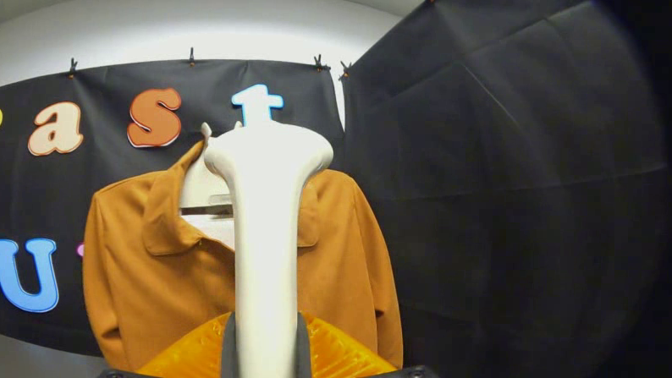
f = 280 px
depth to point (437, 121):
0.77 m
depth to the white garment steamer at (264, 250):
0.12 m
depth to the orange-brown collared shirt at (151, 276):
0.26 m
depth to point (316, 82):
1.21 m
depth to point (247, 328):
0.10 m
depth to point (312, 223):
0.36 m
